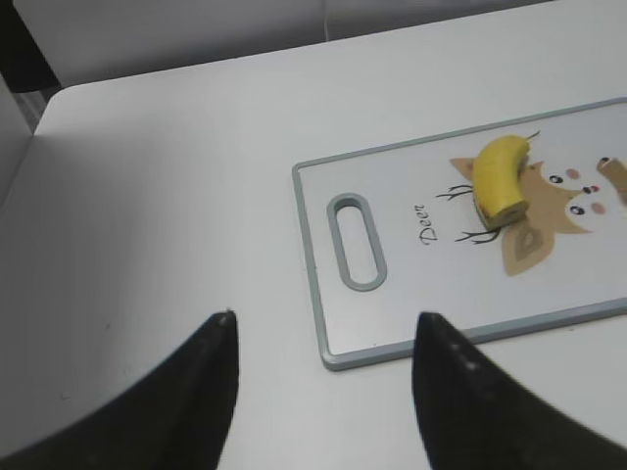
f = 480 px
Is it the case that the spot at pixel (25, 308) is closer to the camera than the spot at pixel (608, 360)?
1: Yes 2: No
2
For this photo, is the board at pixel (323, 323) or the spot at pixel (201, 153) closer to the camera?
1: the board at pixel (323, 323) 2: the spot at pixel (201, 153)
1
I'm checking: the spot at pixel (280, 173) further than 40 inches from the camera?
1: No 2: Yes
1
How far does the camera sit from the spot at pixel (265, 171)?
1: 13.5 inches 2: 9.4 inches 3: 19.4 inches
3
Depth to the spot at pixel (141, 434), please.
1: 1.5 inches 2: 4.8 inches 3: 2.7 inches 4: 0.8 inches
3
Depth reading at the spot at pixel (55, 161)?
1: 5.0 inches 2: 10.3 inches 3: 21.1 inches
3
